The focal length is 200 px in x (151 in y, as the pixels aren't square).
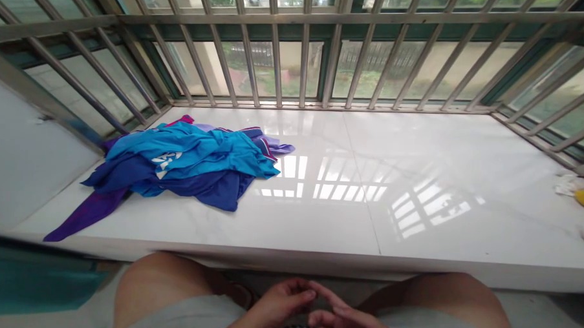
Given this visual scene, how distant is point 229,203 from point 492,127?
3.449ft

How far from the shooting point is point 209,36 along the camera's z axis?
1.970 feet

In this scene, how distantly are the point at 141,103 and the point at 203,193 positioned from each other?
0.603 meters

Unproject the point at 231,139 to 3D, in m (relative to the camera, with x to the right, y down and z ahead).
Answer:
(-0.178, -0.097, 0.584)

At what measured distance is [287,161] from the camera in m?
1.327

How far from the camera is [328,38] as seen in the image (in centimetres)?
62.4

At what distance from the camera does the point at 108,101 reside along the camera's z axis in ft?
4.736

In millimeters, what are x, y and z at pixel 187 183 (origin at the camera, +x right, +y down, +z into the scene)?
(-270, 64, 532)

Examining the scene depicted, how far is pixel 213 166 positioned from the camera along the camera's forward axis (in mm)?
547

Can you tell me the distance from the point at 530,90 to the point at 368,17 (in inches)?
31.53

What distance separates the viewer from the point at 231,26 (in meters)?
0.561

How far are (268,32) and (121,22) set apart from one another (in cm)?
46.0

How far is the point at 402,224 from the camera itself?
178.9 cm

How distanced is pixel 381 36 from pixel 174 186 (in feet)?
2.806

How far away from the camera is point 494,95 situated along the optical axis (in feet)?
2.604

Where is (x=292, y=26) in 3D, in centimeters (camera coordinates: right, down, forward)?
(0.2, -58.5, 56.1)

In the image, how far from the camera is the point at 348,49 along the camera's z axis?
2.284 ft
